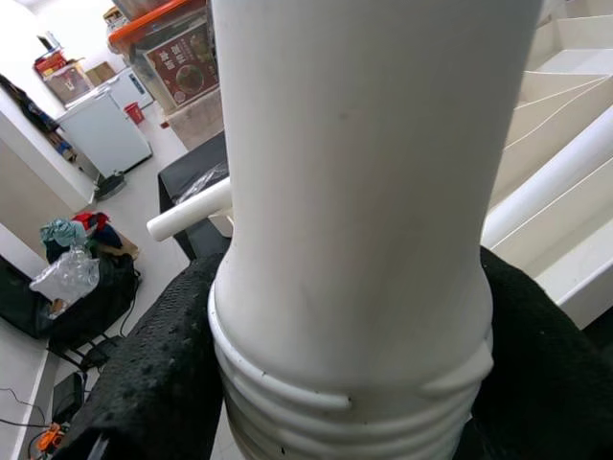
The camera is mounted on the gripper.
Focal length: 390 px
**Which of these two is further from the camera: the spot at pixel x=407, y=257, the spot at pixel x=540, y=150?**
the spot at pixel x=540, y=150

**The spot at pixel x=407, y=257 and the spot at pixel x=317, y=36: distance?**
3.3 cm

**How far is the spot at pixel x=317, y=36 from where the picture was taken?**
4.7 cm

**What depth does the camera see the spot at pixel x=406, y=181 at?**
5.4 cm

**Compute the depth of the spot at pixel x=429, y=381 in camera coordinates.**
5.8 cm

**Give me the depth of the spot at pixel x=236, y=156.**
6.2 cm

**From where this photo was taken, how far away is the spot at pixel x=338, y=183?**
5.4 cm

**Any idea how far the spot at pixel x=540, y=150 is from the spot at pixel x=338, y=183?**
28.2 cm

